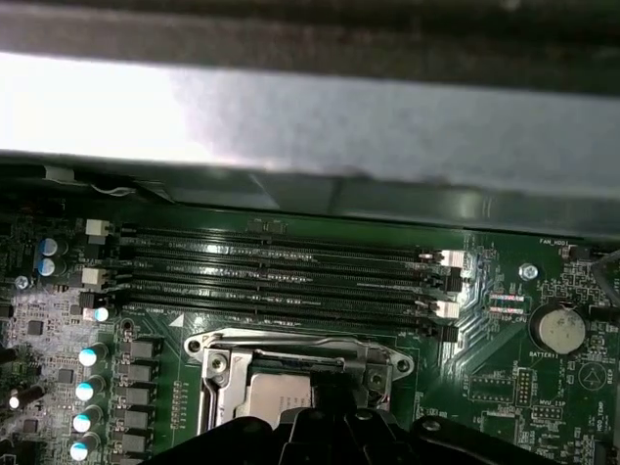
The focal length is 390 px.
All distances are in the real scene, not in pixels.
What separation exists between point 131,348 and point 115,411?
0.033m

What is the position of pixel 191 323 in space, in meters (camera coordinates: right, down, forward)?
(-0.054, 0.041, 0.174)

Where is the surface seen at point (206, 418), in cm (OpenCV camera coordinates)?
(-4.5, 8.2, 16.8)

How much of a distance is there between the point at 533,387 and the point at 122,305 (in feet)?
0.619

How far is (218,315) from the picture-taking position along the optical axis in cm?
17.4

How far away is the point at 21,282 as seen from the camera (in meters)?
0.174

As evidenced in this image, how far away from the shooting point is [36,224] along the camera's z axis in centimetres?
17.8

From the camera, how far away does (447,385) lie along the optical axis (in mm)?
171

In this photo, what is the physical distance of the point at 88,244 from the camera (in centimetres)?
16.0

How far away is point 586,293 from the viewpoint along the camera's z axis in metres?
0.171

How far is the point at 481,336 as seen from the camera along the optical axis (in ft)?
0.562

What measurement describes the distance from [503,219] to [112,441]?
7.72 inches

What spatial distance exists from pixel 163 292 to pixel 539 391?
0.174 meters

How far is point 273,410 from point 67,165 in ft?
0.410

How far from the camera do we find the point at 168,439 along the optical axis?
0.568 ft

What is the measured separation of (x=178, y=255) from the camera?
0.572 ft

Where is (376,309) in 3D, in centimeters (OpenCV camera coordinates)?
(2.9, 3.4, 17.1)

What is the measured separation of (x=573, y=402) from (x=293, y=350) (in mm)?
127
